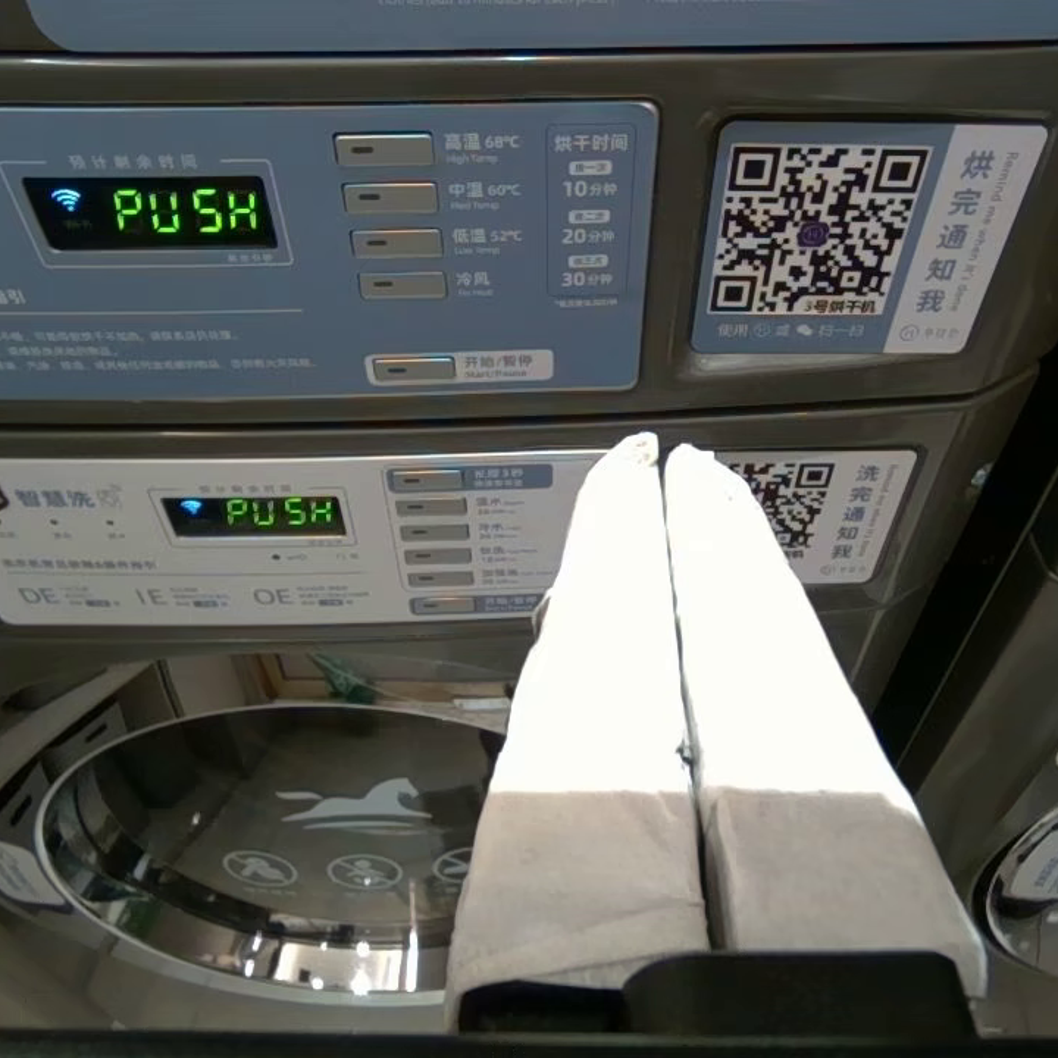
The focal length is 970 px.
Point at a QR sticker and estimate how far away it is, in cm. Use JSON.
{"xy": [823, 196], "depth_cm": 30.0}
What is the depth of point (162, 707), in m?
0.520
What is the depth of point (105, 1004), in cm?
94.4
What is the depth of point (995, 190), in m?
0.303
